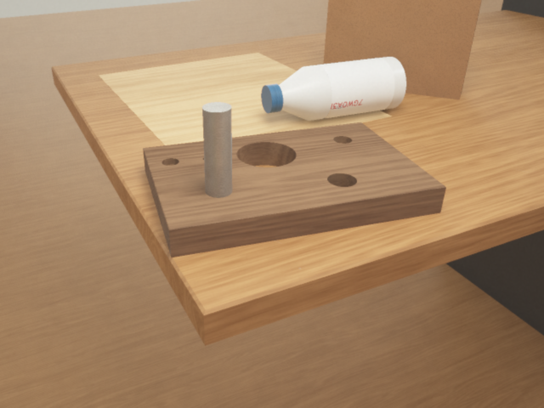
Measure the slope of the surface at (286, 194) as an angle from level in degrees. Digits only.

0

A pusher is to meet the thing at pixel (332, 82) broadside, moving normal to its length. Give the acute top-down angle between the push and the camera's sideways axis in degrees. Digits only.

65

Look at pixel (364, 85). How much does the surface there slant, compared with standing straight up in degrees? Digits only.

23

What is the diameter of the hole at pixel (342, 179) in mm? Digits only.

23

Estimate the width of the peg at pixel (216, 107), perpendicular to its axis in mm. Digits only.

21

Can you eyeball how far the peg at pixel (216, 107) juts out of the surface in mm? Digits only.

68

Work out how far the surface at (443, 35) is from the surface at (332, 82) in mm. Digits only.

170

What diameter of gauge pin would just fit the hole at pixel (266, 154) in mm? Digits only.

52

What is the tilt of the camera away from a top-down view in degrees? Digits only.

60

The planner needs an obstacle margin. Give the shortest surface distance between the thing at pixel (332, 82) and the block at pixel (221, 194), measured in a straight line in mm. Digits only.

49

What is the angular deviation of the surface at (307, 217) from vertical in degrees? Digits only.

0

